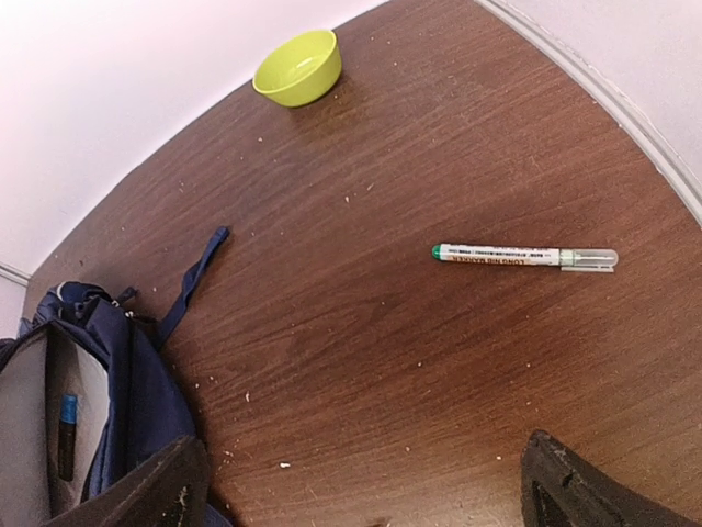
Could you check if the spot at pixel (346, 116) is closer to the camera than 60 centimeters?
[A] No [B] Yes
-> B
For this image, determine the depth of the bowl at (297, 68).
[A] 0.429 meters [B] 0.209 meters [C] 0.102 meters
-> A
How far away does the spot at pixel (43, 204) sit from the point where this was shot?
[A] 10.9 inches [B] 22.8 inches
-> B
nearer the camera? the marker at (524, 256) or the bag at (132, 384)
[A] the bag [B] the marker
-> B
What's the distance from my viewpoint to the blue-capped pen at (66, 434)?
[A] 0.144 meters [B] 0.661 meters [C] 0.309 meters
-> C
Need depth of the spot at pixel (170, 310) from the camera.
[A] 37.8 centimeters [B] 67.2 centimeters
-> A
